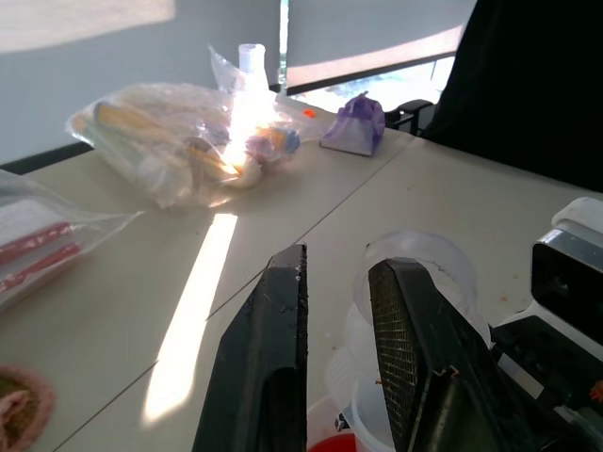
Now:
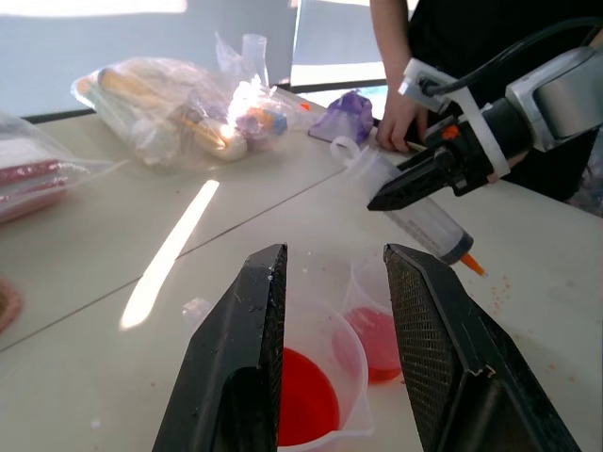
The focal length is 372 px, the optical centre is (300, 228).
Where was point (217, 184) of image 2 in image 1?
[235, 218]
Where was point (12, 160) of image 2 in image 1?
[20, 230]
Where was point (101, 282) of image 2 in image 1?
[135, 358]
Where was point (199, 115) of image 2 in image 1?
[207, 143]
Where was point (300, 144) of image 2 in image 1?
[313, 158]
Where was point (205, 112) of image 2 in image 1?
[213, 139]
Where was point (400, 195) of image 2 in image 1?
moved
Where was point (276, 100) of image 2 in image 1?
[284, 116]
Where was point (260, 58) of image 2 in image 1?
[260, 70]
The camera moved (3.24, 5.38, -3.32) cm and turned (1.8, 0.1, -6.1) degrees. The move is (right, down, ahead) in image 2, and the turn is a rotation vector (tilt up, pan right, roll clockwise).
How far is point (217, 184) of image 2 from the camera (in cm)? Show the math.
Same point in image 1: (235, 218)
Lens distortion: small
Corrected for the turn = (235, 218) rotated by (-1.8, -0.1, 6.1) degrees = (235, 223)
Parallax in y = 223 − 184 = 39 px
Pixels from centre = 223 − 228 = -5 px
Depth = (focal length × move down − pixels from centre × move ahead) / parallax = (372 × 5.38 − (-5) × (-3.32)) / 39 = (2001.36 − 16.6) / 39 = 1984.76 / 39 = 50.9 cm
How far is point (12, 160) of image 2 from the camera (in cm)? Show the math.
Same point in image 1: (20, 230)
Lens distortion: small
Corrected for the turn = (20, 230) rotated by (-1.8, -0.1, 6.1) degrees = (20, 212)
Parallax in y = 212 − 160 = 52 px
Pixels from centre = 212 − 228 = -16 px
Depth = (focal length × move down − pixels from centre × move ahead) / parallax = (372 × 5.38 − (-16) × (-3.32)) / 52 = (2001.36 − 53.12) / 52 = 1948.24 / 52 = 37.5 cm
